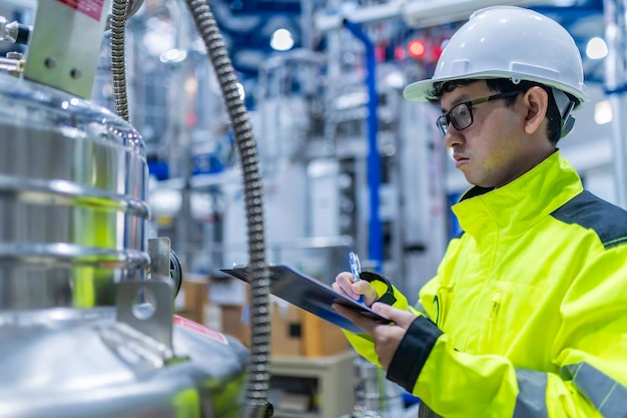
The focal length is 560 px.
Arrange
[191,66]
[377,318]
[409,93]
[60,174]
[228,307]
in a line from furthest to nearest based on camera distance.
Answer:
[191,66] → [228,307] → [409,93] → [377,318] → [60,174]

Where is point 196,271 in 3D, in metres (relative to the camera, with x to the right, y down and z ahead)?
(-0.90, 0.48, 4.27)

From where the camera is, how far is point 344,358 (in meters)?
2.49

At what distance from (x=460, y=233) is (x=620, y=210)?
1.25 feet

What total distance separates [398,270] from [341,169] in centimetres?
109

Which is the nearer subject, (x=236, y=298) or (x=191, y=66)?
(x=236, y=298)

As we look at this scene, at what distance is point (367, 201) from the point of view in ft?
13.7

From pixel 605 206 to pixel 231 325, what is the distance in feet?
6.83

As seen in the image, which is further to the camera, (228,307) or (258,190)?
(228,307)

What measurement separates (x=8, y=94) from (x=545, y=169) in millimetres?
841

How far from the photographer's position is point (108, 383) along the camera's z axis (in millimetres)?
403

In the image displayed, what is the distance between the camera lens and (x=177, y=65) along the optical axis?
3916 mm

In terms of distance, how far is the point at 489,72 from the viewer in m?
1.00

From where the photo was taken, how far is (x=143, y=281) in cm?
49

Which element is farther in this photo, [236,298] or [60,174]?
[236,298]

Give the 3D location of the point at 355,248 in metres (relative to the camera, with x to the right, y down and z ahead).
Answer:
(0.30, 0.28, 3.98)

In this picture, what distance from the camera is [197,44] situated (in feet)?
12.4

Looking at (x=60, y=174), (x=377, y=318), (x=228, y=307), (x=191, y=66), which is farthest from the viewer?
(x=191, y=66)

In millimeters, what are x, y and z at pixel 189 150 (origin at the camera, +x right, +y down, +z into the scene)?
(-805, -378, 3615)

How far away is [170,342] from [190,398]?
0.20 feet

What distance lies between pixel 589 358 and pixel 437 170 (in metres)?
3.43

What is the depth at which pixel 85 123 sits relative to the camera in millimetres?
495

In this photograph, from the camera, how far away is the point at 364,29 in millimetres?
2996
